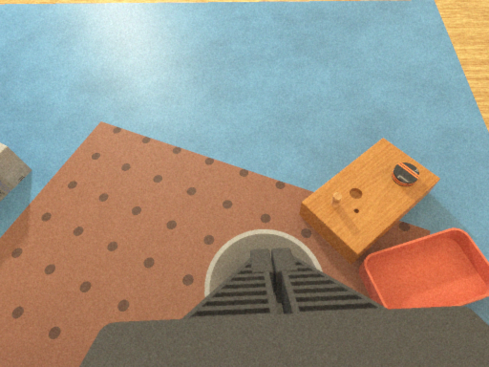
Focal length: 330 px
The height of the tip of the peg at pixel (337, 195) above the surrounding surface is 14 mm.
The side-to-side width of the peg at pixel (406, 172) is 21 mm.
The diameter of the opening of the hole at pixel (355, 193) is 11 mm.
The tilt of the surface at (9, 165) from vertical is 0°.
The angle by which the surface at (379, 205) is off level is 0°.
